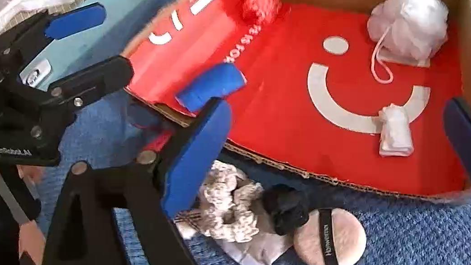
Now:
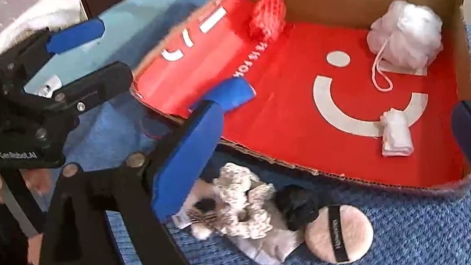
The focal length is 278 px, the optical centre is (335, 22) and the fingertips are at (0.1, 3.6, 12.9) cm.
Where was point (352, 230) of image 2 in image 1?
[344, 236]
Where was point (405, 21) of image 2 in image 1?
[409, 9]
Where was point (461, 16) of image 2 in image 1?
[470, 5]
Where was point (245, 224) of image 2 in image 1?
[229, 227]
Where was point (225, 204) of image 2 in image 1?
[210, 204]
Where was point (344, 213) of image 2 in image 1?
[336, 217]
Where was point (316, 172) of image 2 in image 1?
[307, 175]
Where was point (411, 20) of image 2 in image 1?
[416, 7]
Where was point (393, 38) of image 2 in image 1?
[396, 26]
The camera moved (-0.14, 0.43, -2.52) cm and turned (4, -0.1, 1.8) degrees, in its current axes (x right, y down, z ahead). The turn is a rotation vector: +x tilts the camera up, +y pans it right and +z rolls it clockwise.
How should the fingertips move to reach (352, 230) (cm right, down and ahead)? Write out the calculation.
In image 1: (344, 236)
Lens distortion: too large to triangulate
Depth: about 17.2 cm
Right of the camera: about 1.3 cm
Down from the camera: about 16.2 cm
Offset = (right, down, depth) - fingertips = (1.3, 16.2, 17.2) - (0.1, 3.6, 12.9) = (1.2, 12.6, 4.3) cm
Between the fingers? no
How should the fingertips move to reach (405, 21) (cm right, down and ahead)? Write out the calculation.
In image 1: (409, 9)
Lens distortion: small
Corrected for the turn = (409, 9) rotated by (-4, 0.1, -1.8) degrees = (409, 26)
Disparity in y = 26 - 21 = 5 px, too small to triangulate
Depth: about 33.0 cm
Right of the camera: about 8.5 cm
Down from the camera: about -0.1 cm
Offset = (right, down, depth) - fingertips = (8.5, -0.1, 33.0) - (0.1, 3.6, 12.9) = (8.4, -3.7, 20.1) cm
Between the fingers? no
